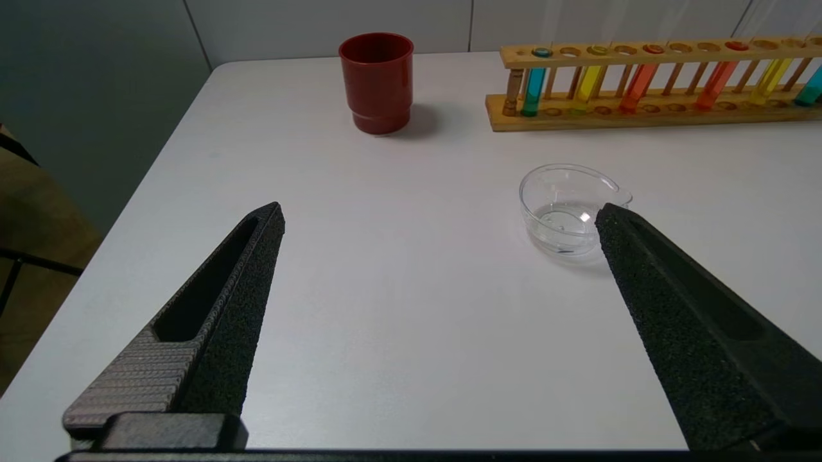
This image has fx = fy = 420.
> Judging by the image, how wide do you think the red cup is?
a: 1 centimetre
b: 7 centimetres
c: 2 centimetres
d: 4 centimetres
b
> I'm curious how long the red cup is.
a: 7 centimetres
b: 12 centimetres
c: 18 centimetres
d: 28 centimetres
b
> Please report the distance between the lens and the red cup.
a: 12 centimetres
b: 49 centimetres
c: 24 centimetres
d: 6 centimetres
b
